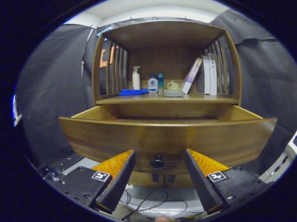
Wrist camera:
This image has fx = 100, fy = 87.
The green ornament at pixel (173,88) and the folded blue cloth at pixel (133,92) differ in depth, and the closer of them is the green ornament.
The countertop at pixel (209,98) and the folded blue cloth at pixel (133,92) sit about 14.7 inches from each other.
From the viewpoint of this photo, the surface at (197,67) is 15.9 inches away.
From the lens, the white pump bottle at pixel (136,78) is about 22.4 inches away.
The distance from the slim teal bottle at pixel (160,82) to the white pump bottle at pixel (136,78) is 6.0 inches.
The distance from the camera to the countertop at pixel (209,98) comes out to 11.4 inches.
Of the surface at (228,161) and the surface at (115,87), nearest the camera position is the surface at (228,161).
